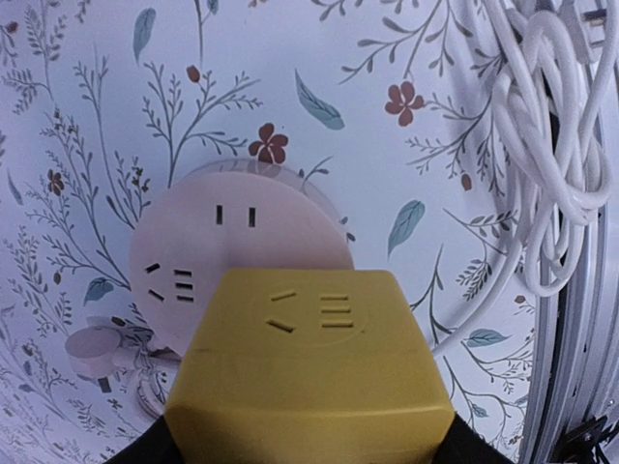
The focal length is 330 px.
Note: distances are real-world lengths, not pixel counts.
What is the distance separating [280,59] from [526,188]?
13.1 cm

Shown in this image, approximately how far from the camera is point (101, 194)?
0.148m

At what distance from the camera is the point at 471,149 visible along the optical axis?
0.141 m

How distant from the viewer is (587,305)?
17.4 centimetres

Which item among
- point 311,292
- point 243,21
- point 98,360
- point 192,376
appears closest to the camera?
point 192,376

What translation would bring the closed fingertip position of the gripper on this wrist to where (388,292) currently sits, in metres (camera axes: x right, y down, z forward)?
(0.023, -0.033, 0.000)

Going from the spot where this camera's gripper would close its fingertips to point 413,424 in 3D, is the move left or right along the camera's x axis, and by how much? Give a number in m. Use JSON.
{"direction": "right", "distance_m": 0.020}

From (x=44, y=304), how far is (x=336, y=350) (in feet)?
0.701

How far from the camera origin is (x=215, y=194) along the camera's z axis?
0.386 feet

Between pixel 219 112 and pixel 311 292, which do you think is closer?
pixel 311 292

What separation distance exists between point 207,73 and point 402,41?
3.44 inches

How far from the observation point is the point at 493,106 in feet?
0.378

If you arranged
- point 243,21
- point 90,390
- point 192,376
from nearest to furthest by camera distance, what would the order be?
point 192,376, point 243,21, point 90,390

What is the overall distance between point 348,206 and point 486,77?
0.302 feet

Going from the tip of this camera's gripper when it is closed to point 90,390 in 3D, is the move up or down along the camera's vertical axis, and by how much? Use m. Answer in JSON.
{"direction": "down", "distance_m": 0.076}

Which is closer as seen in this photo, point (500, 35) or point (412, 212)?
point (500, 35)

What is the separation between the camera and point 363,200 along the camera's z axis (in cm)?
15.0

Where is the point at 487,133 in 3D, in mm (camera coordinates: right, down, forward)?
(87, -45, 139)

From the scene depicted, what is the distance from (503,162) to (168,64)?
0.547 feet

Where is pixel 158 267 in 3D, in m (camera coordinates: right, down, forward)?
(-0.062, 0.017, 0.127)

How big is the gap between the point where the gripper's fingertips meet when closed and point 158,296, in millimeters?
78

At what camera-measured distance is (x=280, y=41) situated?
4.97 inches

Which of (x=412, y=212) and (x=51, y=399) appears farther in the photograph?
(x=51, y=399)

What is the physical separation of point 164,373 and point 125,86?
17.2 centimetres

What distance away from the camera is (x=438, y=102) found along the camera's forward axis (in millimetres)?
134

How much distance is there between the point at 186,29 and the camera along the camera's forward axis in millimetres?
123

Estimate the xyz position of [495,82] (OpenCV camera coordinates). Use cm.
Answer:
(8.2, -6.2, 11.8)
